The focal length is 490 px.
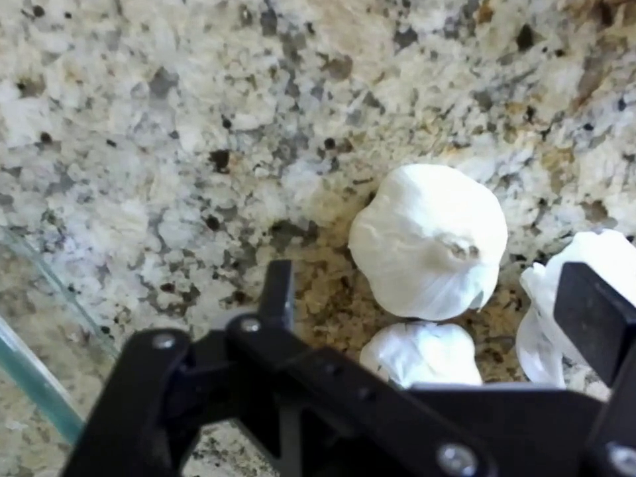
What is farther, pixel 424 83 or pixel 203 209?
pixel 203 209

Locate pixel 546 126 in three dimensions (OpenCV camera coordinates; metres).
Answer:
(0.090, -0.044, 0.189)

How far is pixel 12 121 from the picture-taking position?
0.672 feet

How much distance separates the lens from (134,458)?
0.256 feet

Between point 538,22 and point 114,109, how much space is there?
6.58 inches

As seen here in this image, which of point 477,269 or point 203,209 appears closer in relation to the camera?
point 477,269

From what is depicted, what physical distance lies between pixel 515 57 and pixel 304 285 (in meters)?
0.127

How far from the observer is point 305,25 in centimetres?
18.3

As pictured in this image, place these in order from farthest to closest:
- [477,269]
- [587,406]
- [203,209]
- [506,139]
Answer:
1. [203,209]
2. [506,139]
3. [477,269]
4. [587,406]

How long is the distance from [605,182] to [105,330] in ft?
0.771

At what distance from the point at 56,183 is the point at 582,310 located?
0.208m

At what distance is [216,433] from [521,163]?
0.201 meters

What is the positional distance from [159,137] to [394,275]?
111 mm

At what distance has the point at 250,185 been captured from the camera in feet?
0.680

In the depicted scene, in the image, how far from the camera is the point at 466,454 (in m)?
0.069

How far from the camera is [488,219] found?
0.173 metres

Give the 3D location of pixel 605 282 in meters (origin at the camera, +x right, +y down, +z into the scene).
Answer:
(0.082, 0.013, 0.136)

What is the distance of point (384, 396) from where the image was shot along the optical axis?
8.4 centimetres

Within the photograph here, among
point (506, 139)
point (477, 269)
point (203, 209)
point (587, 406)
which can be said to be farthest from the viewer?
point (203, 209)

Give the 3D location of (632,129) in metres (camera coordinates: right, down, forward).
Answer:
(0.124, -0.043, 0.187)

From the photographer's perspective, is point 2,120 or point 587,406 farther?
point 2,120

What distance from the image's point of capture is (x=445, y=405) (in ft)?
0.293

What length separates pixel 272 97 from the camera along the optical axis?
19.3 centimetres
